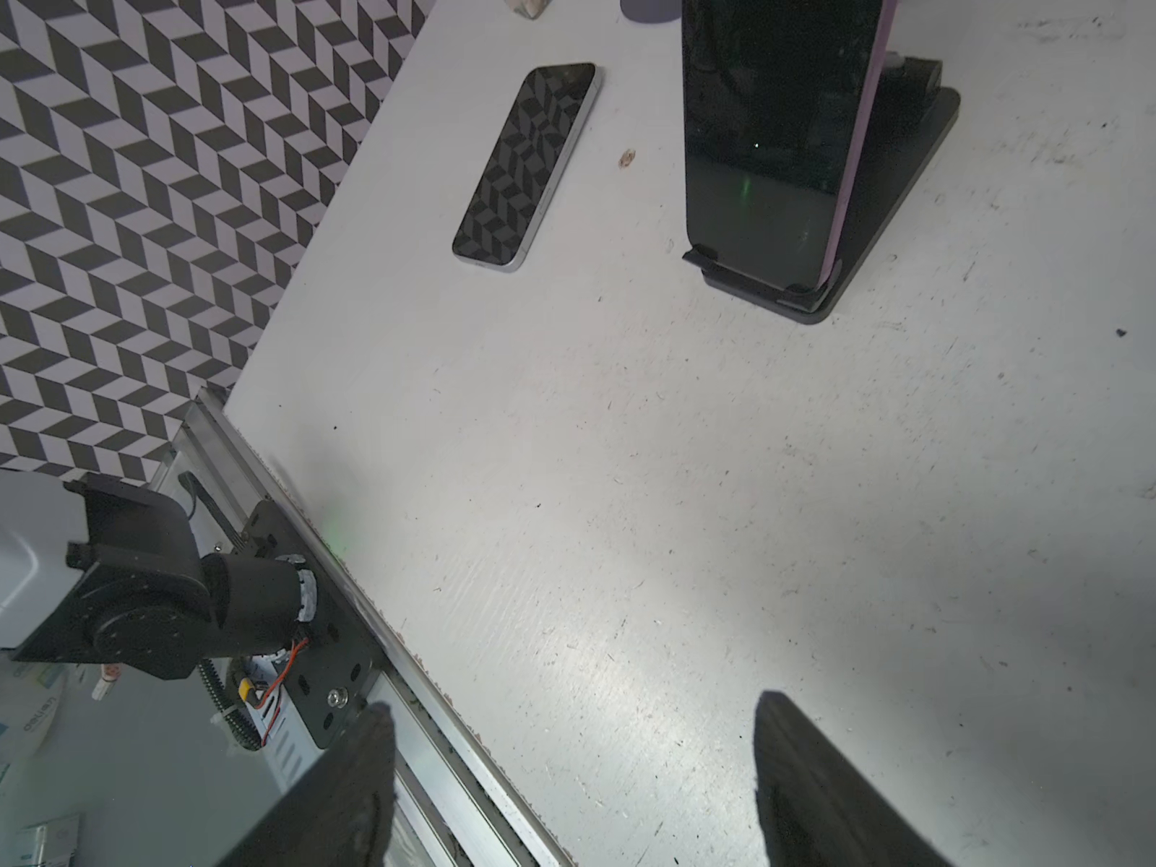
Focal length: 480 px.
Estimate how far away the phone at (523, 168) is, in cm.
33.4
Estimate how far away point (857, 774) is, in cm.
7.0
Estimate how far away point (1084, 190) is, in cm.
19.4
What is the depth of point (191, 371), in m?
0.525
